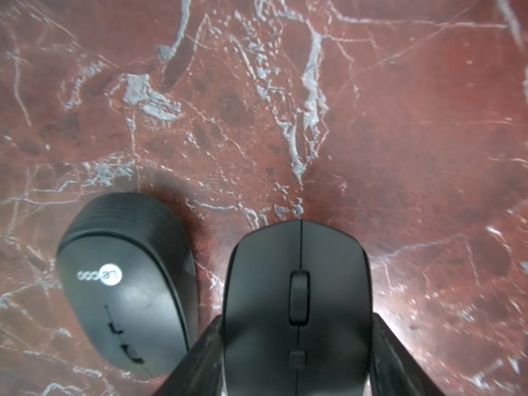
Query: What is the longest measurement of the black logo mouse, in meters? Roughly is fine.
Result: It's about 0.10 m long.
Query: how far away is the red marble table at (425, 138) from the camera in this shot
In meters, please. Roughly is fine.
Result: Approximately 0.11 m.
Query: How much is the distance from the red marble table to the black logo mouse at (127, 285), in meters? Roughly is fine.
Result: Close to 0.16 m.
Query: Give the depth of the black logo mouse relative to the camera. In meters, please. Roughly is fine.
Result: The black logo mouse sits about 0.10 m away.
